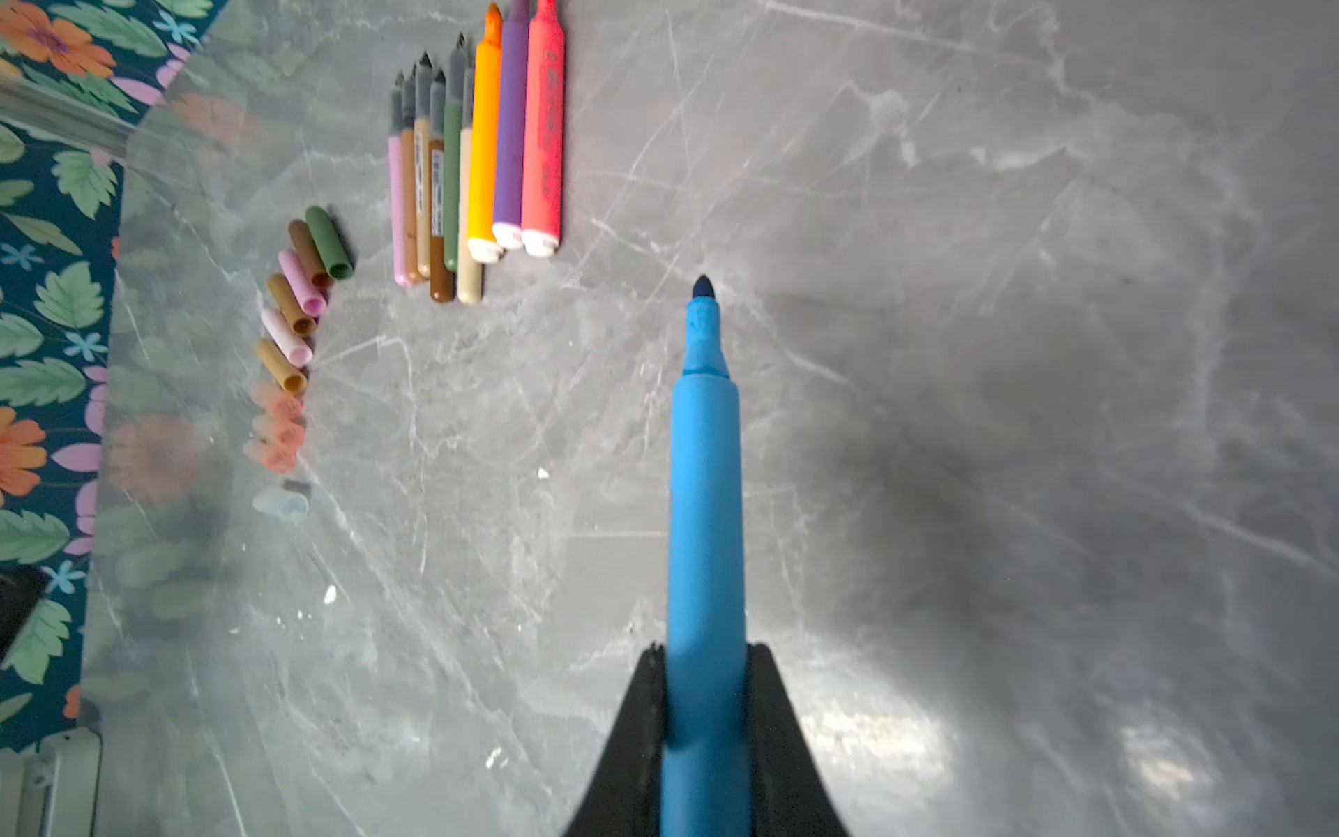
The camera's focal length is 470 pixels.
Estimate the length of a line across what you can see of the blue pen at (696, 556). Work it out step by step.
Actual span ≈ 1.3 cm
Edge pixels: (669, 556), (743, 556)
Apparent span = 743 - 669 = 74 px
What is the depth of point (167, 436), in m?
0.417
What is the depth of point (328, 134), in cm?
32.3
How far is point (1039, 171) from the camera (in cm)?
12.6
